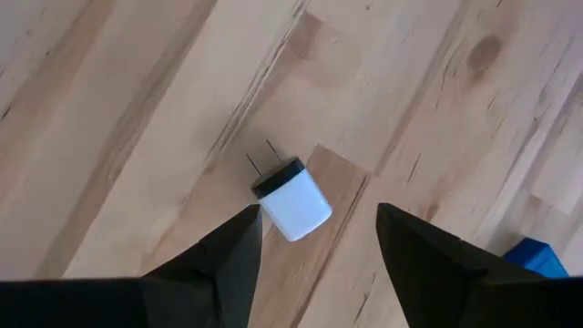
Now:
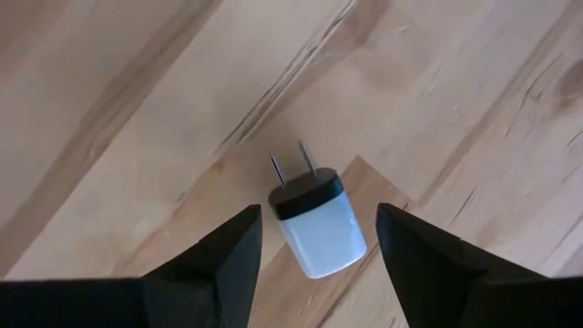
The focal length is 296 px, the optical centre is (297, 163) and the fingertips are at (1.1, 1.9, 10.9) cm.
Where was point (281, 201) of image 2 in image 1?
[258, 185]
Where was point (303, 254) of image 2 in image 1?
[281, 222]
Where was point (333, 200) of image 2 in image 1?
[297, 176]
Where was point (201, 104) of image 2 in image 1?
[187, 129]
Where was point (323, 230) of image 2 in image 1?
[294, 200]
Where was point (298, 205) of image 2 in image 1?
[270, 184]
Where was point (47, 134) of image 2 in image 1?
[77, 165]
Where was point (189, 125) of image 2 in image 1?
[181, 143]
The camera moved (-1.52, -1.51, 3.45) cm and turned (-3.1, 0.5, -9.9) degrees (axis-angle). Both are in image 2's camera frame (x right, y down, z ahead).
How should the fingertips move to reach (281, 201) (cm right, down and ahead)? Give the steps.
Match in image 1: (258, 185)
Lens distortion: small
Corrected for the turn = (258, 185) rotated by (3.1, -0.5, 9.9) degrees = (254, 162)
Disparity in y = 162 - 201 = -39 px
Pixels from centre = 162 - 163 = -1 px
Depth = (focal length · move down - pixels from centre · move ahead) / disparity = (296 · (-1.51) - (-1) · 3.45) / (-39) = (-446.96 - (-3.45)) / (-39) = -443.51 / (-39) = 11.4 cm
Right of the camera = (x - centre x) · depth / focal length = (281 - 297) · 11.4 / 296 = -0.6 cm
Down from the camera = (y - centre y) · depth / focal length = (201 - 163) · 11.4 / 296 = 1.5 cm
From the fingertips = (right, down, depth) - fingertips = (-0.6, 1.5, 11.4) - (1.1, 1.9, 10.9) = (-1.7, -0.4, 0.5) cm
Is that point where the fingertips would close? maybe
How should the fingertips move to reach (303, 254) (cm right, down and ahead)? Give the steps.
Match in image 1: (281, 222)
Lens distortion: small
Corrected for the turn = (281, 222) rotated by (3.1, -0.5, 9.9) degrees = (270, 202)
Disparity in y = 202 - 254 = -52 px
Pixels from centre = 202 - 163 = 39 px
Depth = (focal length · move down - pixels from centre · move ahead) / disparity = (296 · (-1.51) - 39 · 3.45) / (-52) = (-446.96 - 134.55) / (-52) = -581.51 / (-52) = 11.2 cm
Right of the camera = (x - centre x) · depth / focal length = (303 - 297) · 11.2 / 296 = 0.2 cm
Down from the camera = (y - centre y) · depth / focal length = (254 - 163) · 11.2 / 296 = 3.4 cm
From the fingertips = (right, down, depth) - fingertips = (0.2, 3.4, 11.2) - (1.1, 1.9, 10.9) = (-0.9, 1.5, 0.3) cm
Is that point where the fingertips would close? maybe
